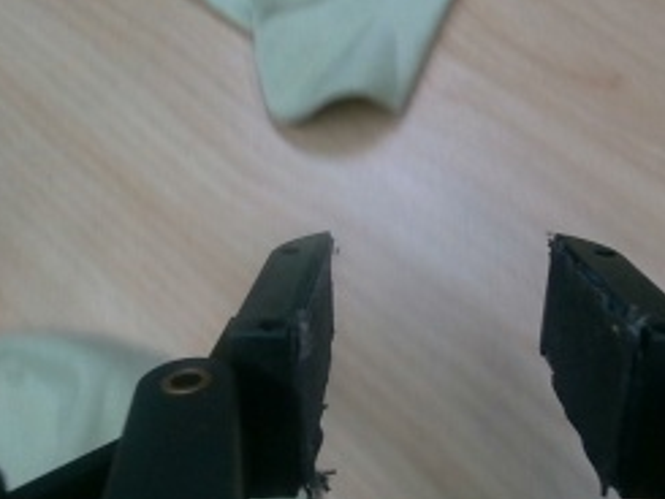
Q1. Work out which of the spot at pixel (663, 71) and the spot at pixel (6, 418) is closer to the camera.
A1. the spot at pixel (6, 418)

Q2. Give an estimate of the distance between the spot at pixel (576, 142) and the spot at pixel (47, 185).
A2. about 7 inches

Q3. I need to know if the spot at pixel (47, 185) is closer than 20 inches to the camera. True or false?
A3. true

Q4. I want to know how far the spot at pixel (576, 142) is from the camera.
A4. about 8 inches

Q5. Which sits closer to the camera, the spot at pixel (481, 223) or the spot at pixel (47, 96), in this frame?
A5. the spot at pixel (481, 223)

